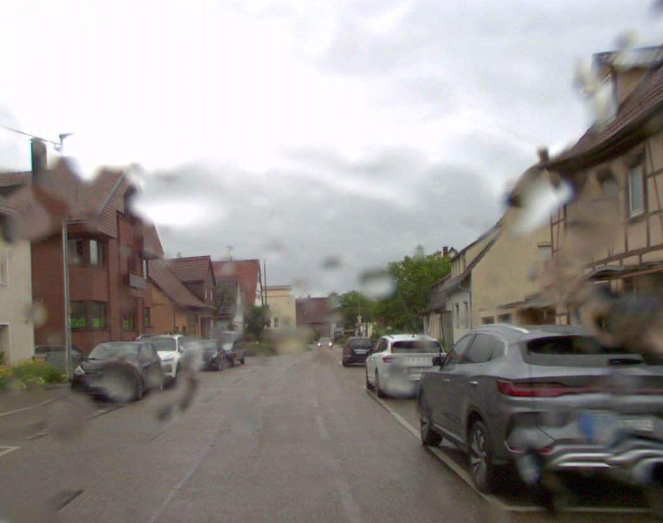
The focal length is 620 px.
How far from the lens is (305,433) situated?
31.9 ft

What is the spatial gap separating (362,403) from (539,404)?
33.5 ft

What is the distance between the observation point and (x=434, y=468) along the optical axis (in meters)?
7.28

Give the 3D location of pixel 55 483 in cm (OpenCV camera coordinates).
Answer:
(-293, 230, 597)

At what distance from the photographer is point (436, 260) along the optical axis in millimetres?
63704

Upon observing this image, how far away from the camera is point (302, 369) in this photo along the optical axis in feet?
96.1

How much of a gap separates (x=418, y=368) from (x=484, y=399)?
9.44 m

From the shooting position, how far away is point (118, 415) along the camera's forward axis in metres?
11.7

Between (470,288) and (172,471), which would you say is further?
(470,288)

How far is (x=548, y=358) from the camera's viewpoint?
5.65 m

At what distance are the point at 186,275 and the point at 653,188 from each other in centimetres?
4389

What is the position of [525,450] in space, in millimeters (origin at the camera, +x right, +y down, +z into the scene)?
(1647, 1647, 5499)

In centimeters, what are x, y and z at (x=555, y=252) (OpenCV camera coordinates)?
(670, -15, 2026)

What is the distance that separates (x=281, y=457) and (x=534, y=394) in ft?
11.8

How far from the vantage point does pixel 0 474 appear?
254 inches

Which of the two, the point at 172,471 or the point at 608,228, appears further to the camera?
the point at 608,228

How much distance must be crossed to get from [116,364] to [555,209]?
1384cm

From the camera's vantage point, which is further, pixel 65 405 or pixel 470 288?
pixel 470 288

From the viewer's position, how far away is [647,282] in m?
13.4

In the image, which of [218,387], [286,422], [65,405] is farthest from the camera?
[218,387]

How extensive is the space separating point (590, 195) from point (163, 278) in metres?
34.7

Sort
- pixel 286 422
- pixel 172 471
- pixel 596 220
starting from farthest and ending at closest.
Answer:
pixel 596 220
pixel 286 422
pixel 172 471

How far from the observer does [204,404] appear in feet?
46.8
